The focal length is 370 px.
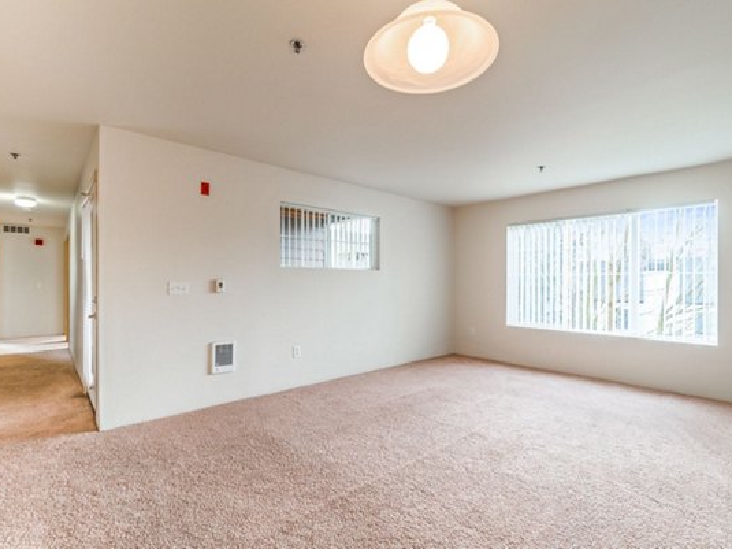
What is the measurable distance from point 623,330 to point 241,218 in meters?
4.70

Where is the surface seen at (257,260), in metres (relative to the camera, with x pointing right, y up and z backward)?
(-1.15, 0.15, -3.97)

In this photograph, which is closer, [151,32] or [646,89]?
[151,32]

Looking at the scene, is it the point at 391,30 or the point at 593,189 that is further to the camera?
the point at 593,189

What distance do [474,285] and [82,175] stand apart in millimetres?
5452

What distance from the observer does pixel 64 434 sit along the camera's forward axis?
2.97 meters

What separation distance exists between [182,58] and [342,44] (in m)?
0.92

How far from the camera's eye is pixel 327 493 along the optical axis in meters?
2.12

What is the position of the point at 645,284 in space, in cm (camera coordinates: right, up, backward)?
(334, -11, -435)

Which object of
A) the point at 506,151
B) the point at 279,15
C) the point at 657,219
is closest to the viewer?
the point at 279,15

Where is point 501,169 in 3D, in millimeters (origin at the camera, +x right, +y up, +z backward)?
(1513, 1176, -4090)

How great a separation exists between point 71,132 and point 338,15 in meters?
2.75

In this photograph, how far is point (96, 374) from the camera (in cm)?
313

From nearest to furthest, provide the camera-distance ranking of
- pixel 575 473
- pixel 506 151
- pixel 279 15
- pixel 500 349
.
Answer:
pixel 279 15
pixel 575 473
pixel 506 151
pixel 500 349

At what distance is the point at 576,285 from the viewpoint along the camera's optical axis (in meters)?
4.93

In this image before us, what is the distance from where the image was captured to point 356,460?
8.22ft

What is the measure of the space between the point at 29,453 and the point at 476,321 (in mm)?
5315

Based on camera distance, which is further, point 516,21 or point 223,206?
point 223,206

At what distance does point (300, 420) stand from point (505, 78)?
302cm

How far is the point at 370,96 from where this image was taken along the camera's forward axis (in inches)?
99.3

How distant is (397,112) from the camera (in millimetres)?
2769

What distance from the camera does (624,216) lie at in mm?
4492

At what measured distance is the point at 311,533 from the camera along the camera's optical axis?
1.79 metres
